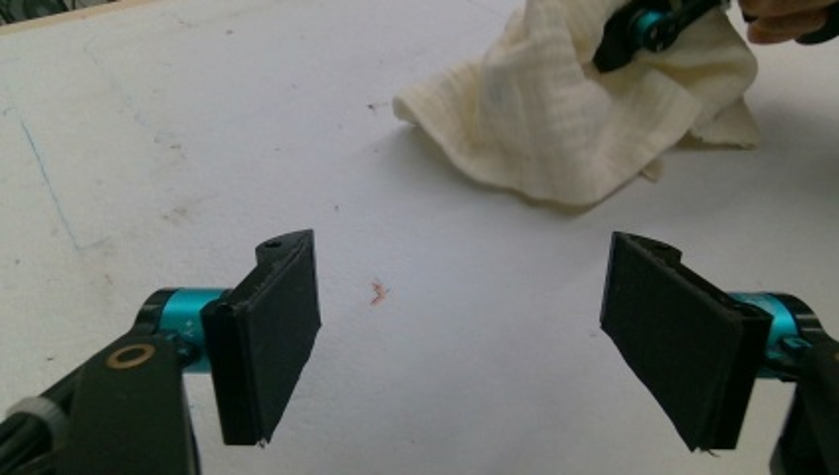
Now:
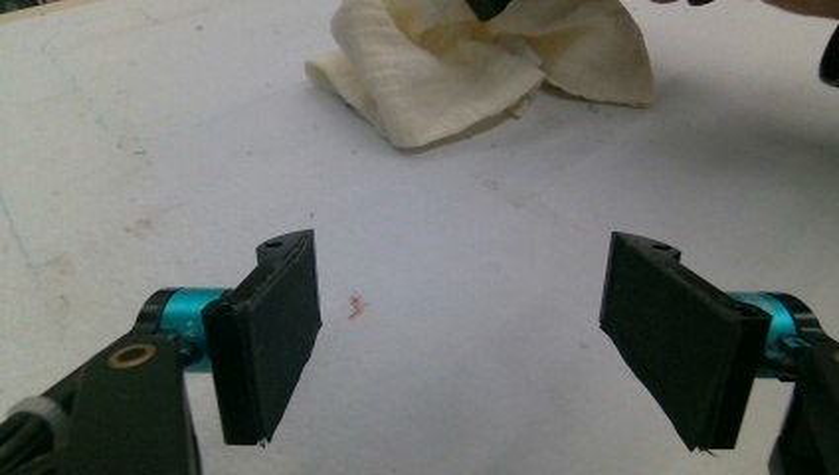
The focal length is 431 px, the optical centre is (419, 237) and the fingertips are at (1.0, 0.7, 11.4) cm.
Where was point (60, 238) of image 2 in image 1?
[103, 223]
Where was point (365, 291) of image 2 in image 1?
[386, 279]
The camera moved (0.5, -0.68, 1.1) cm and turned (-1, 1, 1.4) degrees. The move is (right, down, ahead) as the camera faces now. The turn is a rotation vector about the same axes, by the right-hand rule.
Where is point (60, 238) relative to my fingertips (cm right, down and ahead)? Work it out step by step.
Same point in image 1: (103, 223)
Lens distortion: small
With the camera's turn undone = (103, 223) rotated by (1, -1, -1.4) degrees = (91, 223)
Shift in x = 91 - 60 = 31 px
Pixels from centre = 91 - 419 = -328 px
Depth = (focal length × move right - pixels from centre × move ahead) / shift = (431 × 0.5 - (-328) × 1.1) / 31 = (215.5 - (-360.8)) / 31 = 576.3 / 31 = 18.6 cm
Right of the camera ≈ -15.7 cm
Down from the camera ≈ 0.0 cm
From the fingertips = (right, down, depth) - fingertips = (-15.7, 0.0, 18.6) - (1.0, 0.7, 11.4) = (-16.7, -0.7, 7.2) cm
Is that point where the fingertips would close? no
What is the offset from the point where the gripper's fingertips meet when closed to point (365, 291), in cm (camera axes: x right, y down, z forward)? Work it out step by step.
Same point in image 1: (386, 279)
Lens distortion: small
With the camera's turn undone = (386, 279) rotated by (1, -1, -1.4) degrees = (379, 272)
Shift in y = 272 - 291 = -19 px
Pixels from centre = 272 - 237 = 35 px
Depth = (focal length × move down - pixels from centre × move ahead) / shift = (431 × (-0.68) - 35 × 1.1) / (-19) = (-293.08 - 38.5) / (-19) = -331.58 / (-19) = 17.5 cm
Right of the camera = (x - centre x) × depth / focal length = (365 - 419) × 17.5 / 431 = -2.2 cm
Down from the camera = (y - centre y) × depth / focal length = (291 - 237) × 17.5 / 431 = 2.2 cm
From the fingertips = (right, down, depth) - fingertips = (-2.2, 2.2, 17.5) - (1.0, 0.7, 11.4) = (-3.2, 1.5, 6.1) cm
Is that point where the fingertips would close? no
